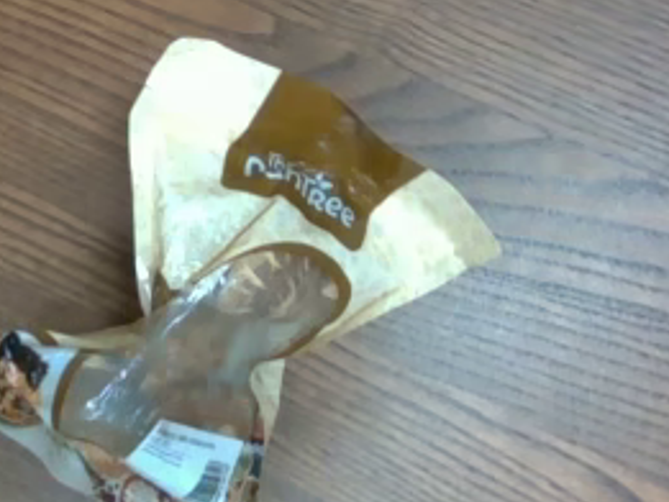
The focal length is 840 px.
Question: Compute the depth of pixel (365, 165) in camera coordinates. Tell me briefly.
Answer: About 34 centimeters.

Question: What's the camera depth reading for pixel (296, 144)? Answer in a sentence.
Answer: Pixel (296, 144) sits about 33 centimeters away.

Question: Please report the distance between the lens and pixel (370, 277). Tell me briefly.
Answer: 35 centimeters, roughly.

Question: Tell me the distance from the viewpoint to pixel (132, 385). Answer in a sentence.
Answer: I'd say 32 centimeters.

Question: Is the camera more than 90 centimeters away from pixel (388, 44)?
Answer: No.

